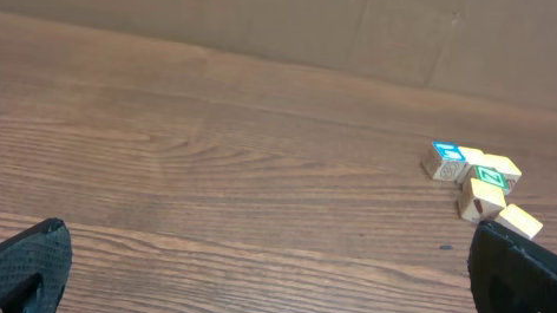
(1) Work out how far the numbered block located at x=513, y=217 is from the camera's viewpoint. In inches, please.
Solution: approximately 13.5 inches
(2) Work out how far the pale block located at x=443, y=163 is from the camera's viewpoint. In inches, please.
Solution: approximately 16.2 inches
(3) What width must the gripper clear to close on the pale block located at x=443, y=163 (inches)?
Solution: approximately 1.7 inches
